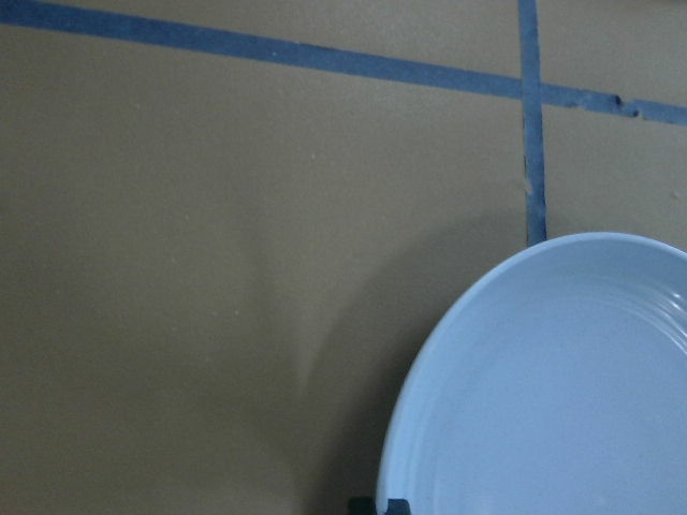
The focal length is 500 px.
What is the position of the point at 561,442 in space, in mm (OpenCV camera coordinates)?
(88, 73, 200)

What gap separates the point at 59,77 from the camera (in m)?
0.17

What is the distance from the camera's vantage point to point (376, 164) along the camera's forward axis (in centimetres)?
19.5

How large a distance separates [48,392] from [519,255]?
0.16 meters

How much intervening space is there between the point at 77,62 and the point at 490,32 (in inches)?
6.47

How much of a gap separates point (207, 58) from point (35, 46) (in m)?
0.06

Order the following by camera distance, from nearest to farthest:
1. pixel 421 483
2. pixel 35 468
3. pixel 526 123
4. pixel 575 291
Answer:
1. pixel 35 468
2. pixel 421 483
3. pixel 575 291
4. pixel 526 123

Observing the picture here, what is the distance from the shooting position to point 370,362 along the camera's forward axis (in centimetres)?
18.6

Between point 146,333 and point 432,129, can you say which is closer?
point 146,333

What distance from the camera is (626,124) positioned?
0.23m

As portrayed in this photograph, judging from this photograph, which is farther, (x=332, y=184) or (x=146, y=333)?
(x=332, y=184)

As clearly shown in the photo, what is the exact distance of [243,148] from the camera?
181 mm

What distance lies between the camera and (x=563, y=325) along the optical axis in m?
0.20

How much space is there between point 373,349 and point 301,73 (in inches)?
4.26

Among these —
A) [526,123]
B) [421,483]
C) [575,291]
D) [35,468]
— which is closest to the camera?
[35,468]

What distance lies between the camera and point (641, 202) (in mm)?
232

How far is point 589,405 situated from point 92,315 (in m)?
0.19

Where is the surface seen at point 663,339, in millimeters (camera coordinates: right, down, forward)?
(138, 34, 215)

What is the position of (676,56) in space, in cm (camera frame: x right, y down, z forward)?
(16.7, -10.2, 24.8)

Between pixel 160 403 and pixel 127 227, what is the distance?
0.195 feet

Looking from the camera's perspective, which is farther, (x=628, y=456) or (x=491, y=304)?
(x=628, y=456)

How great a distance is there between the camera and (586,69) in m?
0.23

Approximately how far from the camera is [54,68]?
0.544 ft
